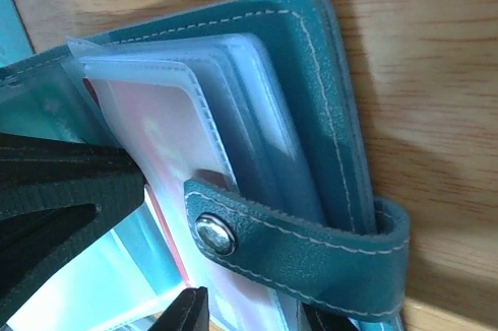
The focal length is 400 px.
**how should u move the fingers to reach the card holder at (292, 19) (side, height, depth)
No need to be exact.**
From the current fingertip position, the card holder at (292, 19) is reached by moving 1 centimetre right, 7 centimetres up and 1 centimetre back.

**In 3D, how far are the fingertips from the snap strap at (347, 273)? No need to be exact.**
Right now, the snap strap at (347, 273) is 4 centimetres from the gripper tips.

